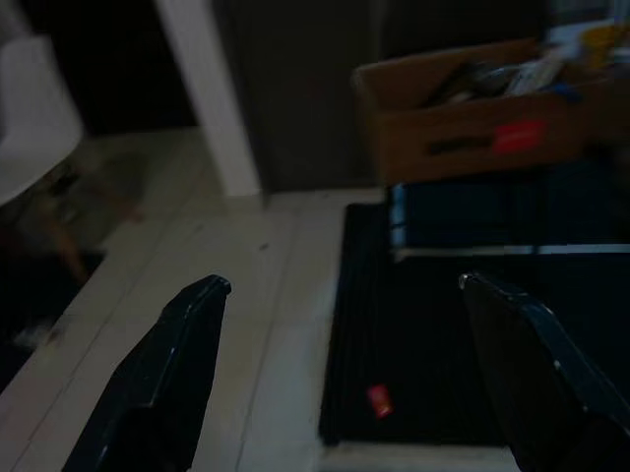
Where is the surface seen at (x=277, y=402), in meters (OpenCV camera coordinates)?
(-0.104, 0.406, 0.968)

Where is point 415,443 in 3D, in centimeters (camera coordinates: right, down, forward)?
(19.8, 43.5, 83.1)

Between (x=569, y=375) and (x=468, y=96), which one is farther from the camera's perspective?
(x=468, y=96)

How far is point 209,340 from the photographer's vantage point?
0.282ft

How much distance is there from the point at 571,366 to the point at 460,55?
1.042 meters

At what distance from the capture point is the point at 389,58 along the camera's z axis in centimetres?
103.5

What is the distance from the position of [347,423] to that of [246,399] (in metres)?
0.265

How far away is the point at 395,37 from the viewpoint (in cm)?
101.7

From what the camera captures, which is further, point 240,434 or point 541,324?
point 240,434

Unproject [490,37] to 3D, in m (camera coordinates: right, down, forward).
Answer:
(0.419, -0.484, 0.988)

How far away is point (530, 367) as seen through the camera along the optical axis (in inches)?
3.05

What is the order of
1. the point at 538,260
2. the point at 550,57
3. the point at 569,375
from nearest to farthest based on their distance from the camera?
1. the point at 569,375
2. the point at 550,57
3. the point at 538,260

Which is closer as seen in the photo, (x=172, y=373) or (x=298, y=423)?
(x=172, y=373)

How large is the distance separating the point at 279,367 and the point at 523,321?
1.019 meters

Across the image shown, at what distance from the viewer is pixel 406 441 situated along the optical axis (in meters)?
0.837

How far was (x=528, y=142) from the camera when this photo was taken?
32.06 inches

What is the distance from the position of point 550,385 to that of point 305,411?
0.952 m

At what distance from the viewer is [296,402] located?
95.9 cm

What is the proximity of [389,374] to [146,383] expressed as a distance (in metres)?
0.945

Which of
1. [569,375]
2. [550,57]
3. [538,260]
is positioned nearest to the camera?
[569,375]

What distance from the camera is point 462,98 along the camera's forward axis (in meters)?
0.939

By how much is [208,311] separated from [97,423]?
29 mm

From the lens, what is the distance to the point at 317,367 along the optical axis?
1015 millimetres
